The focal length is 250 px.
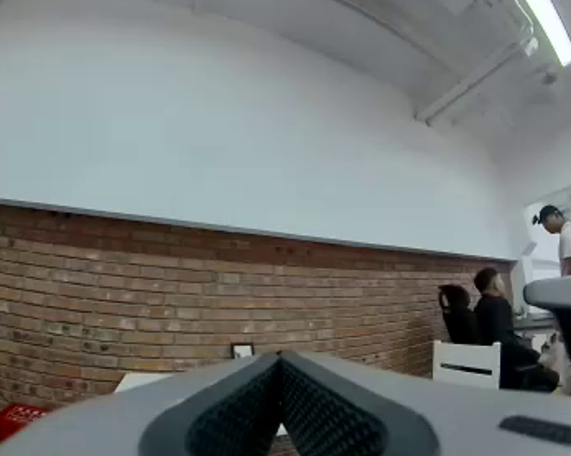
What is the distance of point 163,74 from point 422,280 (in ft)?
7.317

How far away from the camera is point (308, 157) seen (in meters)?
1.443

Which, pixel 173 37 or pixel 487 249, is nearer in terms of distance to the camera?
pixel 173 37

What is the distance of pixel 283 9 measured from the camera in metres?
1.546

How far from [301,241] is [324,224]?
170mm

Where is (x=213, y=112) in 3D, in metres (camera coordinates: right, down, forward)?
(-0.397, -0.639, 1.263)

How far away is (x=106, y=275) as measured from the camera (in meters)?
0.953

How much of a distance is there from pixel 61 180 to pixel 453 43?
3.143 meters

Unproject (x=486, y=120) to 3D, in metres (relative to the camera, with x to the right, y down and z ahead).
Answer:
(2.596, -1.363, 2.568)

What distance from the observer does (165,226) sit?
113.1cm

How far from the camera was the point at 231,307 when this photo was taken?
3.779 feet

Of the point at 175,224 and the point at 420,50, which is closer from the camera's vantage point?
the point at 175,224

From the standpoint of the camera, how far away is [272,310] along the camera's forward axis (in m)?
1.230

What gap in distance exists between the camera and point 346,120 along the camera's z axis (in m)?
1.713

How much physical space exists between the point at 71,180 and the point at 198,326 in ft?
2.878

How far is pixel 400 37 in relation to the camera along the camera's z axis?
5.720ft

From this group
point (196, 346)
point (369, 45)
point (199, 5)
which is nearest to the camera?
point (196, 346)

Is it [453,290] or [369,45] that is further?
[369,45]

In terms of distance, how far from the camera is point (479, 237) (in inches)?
81.62

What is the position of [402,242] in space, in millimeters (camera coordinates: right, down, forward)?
(775, 99, 1570)

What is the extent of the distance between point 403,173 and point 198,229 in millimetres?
1547

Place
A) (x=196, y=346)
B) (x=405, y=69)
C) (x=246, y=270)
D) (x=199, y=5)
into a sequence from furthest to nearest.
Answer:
(x=405, y=69)
(x=199, y=5)
(x=246, y=270)
(x=196, y=346)

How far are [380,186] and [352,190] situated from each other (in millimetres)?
270
